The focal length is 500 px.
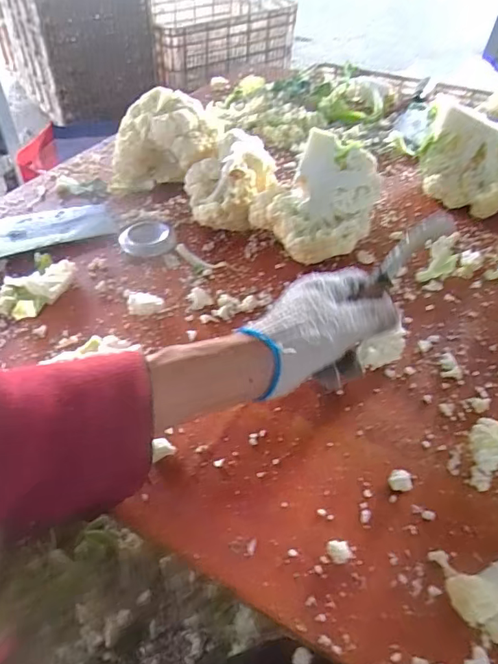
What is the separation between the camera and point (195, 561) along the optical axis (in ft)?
1.067

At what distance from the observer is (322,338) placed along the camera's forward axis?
0.341 metres

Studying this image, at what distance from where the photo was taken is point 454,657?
0.290 m

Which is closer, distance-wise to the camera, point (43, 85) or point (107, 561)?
point (107, 561)

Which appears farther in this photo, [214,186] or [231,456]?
[214,186]

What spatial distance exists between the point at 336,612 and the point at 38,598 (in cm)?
47.3

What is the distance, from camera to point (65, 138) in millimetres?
834

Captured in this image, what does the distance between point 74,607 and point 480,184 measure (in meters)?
0.710

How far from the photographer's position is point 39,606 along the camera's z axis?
0.615 metres

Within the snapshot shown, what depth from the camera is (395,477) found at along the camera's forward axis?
36.0cm

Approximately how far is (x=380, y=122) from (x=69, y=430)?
0.674 meters

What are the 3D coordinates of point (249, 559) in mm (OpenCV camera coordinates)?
(1, 149, 327)

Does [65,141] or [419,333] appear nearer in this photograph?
[419,333]

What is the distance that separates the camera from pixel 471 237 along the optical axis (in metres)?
0.578

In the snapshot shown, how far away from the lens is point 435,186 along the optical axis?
24.03 inches

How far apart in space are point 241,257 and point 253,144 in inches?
5.36

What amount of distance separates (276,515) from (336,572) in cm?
5.3

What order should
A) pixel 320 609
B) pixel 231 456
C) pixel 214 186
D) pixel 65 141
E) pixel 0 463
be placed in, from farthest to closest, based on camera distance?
pixel 65 141 > pixel 214 186 > pixel 231 456 > pixel 320 609 > pixel 0 463

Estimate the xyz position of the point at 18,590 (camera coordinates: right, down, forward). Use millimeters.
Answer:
(-288, 323, 624)

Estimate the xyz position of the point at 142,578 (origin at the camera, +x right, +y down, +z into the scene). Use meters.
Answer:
(-0.136, 0.318, 0.642)

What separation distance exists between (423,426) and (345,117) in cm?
54.3

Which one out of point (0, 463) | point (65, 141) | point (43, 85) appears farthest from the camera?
point (43, 85)

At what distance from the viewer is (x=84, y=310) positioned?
0.484m
